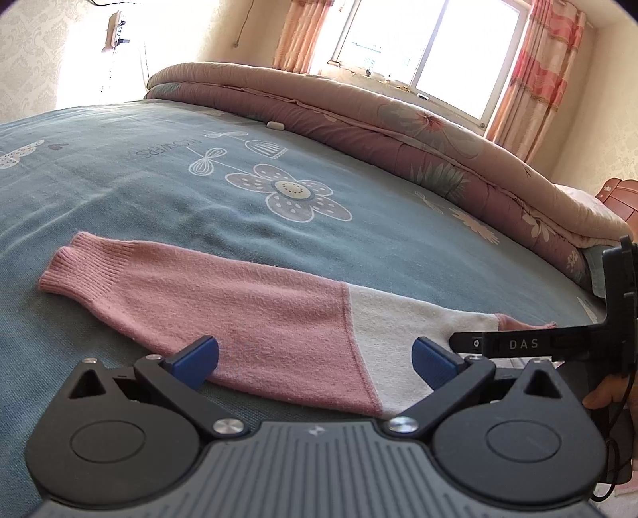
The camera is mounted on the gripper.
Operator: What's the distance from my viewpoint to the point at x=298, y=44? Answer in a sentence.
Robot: The camera is separated from the point at x=298, y=44 by 182.2 cm.
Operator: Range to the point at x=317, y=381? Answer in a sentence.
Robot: From the look of it, the point at x=317, y=381 is 15.8 cm from the camera.
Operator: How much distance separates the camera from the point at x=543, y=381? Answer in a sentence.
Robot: From where the picture was taken, the point at x=543, y=381 is about 7.0 cm away.
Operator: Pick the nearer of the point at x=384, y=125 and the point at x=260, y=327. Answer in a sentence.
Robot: Looking at the point at x=384, y=125 and the point at x=260, y=327, the camera sits closer to the point at x=260, y=327.
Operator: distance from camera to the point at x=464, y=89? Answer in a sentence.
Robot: The image puts the point at x=464, y=89 at a depth of 188.7 cm.
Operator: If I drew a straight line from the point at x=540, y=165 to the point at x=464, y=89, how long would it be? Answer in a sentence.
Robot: The point at x=540, y=165 and the point at x=464, y=89 are 88.9 cm apart.
